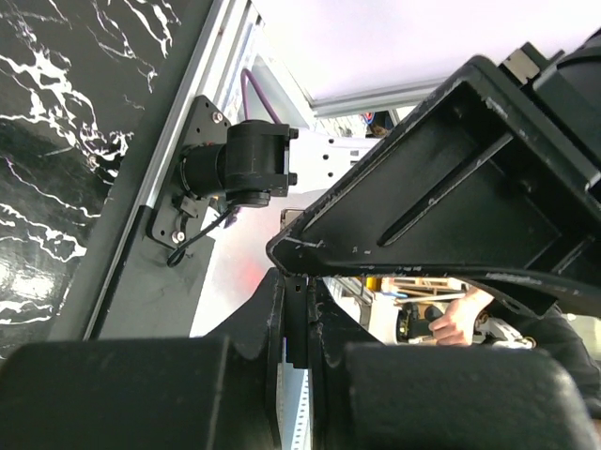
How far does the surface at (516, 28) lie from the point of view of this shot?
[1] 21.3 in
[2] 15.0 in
[1]
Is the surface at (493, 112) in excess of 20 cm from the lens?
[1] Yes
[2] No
[2]
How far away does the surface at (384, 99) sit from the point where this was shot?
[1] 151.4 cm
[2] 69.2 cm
[2]
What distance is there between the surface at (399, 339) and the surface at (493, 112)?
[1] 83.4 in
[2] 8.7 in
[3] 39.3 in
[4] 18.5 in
[3]
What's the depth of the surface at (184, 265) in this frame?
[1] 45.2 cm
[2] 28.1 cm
[1]
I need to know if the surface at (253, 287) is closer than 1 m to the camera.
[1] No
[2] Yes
[2]
